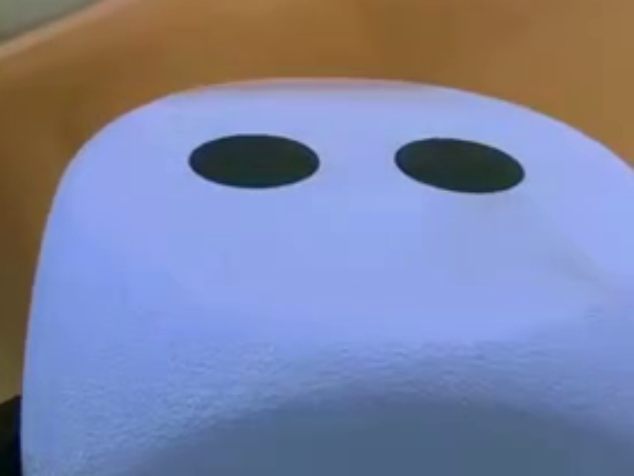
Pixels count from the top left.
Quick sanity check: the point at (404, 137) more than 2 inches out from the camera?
Yep.

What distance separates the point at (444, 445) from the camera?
About 2.8 inches.

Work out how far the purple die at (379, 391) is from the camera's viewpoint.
About 2.7 inches.

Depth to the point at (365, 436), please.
About 2.8 inches.

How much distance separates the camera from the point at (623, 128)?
About 7.1 inches.

